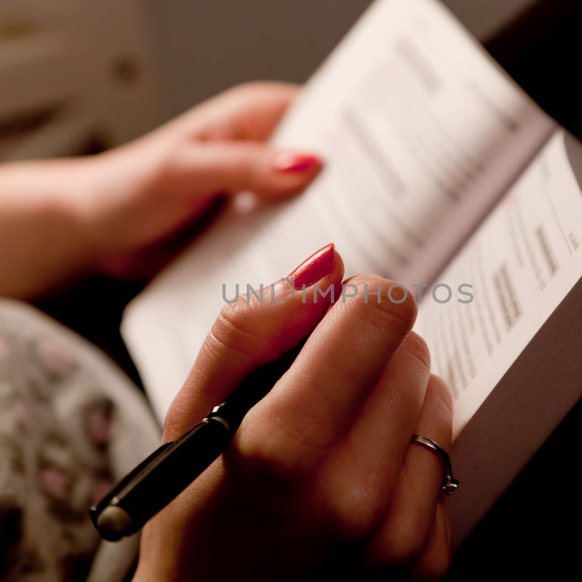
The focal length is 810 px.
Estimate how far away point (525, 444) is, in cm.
25.2
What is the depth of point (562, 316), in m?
0.230
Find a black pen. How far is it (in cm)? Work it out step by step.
Position in the image: (183, 457)
Opposite edges: (99, 532), (305, 340)
Size in the image = √((305 - 99)² + (532 - 340)²) = 282 px
Real size ≈ 7.5 cm
Depth = focal length × real size / size in the image = 810 × 7.5 / 282 = 21.5 cm
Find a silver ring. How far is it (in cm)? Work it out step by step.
Position in the image: (446, 462)
Opposite edges: (418, 435), (456, 489)
Size in the image = √((456 - 418)² + (489 - 435)²) = 66 px
Real size ≈ 2.0 cm
Depth = focal length × real size / size in the image = 810 × 2.0 / 66 = 24.5 cm
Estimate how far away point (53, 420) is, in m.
0.332
